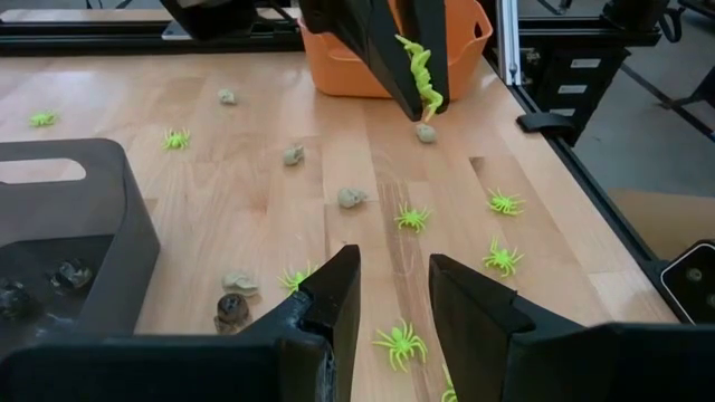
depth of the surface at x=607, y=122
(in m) Looks like 1.980 metres.
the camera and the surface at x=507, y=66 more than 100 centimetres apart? no
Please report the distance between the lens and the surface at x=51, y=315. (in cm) Depth: 23.1 centimetres.
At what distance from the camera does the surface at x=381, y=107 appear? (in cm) About 41.4 centimetres.
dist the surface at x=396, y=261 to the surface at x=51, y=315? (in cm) Around 23.0 centimetres.
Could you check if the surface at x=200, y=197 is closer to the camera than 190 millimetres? no
